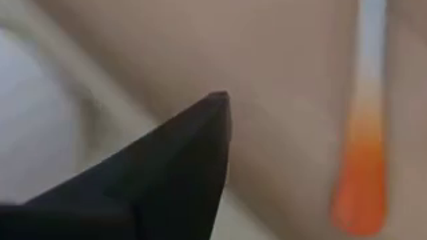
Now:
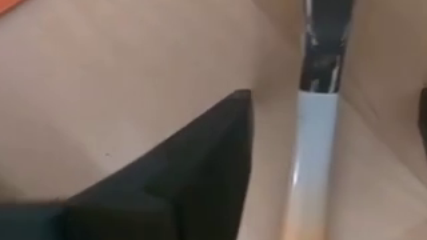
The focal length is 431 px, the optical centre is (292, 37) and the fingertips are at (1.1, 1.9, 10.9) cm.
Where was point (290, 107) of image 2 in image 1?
[353, 9]
